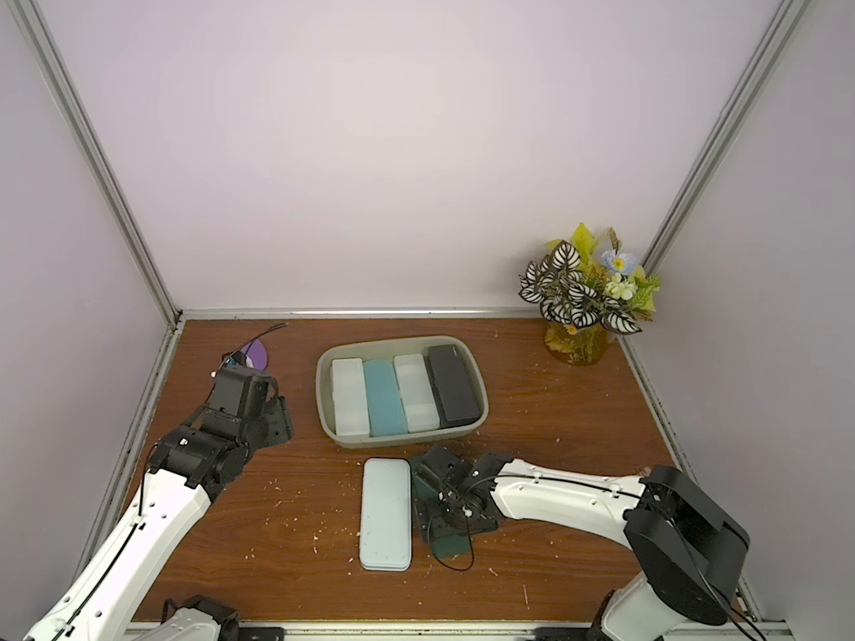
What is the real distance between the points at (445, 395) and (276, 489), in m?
0.402
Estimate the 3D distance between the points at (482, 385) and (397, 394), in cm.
19.0
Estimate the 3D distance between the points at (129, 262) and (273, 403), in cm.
64.8
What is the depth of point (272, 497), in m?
0.934
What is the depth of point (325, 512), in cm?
90.1
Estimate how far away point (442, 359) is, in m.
1.082
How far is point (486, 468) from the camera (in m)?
0.646
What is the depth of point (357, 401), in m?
1.004
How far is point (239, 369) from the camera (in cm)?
60.7
